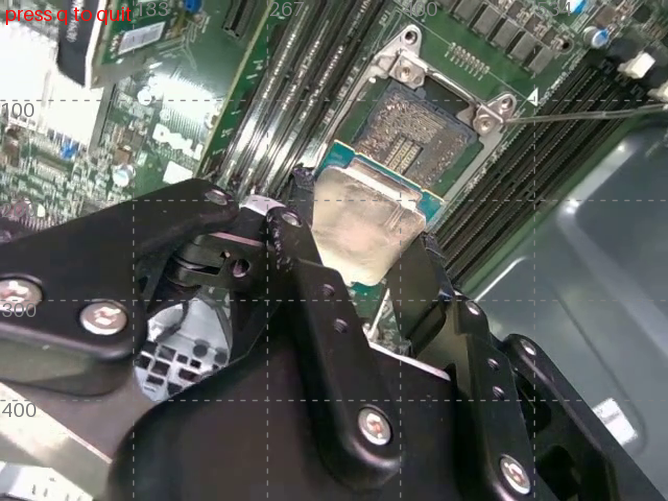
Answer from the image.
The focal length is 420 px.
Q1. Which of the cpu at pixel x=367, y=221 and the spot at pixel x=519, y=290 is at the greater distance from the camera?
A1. The spot at pixel x=519, y=290

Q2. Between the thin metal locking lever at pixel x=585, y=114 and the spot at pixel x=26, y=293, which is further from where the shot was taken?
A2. The thin metal locking lever at pixel x=585, y=114

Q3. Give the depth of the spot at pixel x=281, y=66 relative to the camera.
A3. 18.4 cm

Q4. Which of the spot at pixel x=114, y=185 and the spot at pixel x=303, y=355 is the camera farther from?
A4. The spot at pixel x=114, y=185

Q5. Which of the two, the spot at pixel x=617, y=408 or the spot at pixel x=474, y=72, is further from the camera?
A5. The spot at pixel x=474, y=72

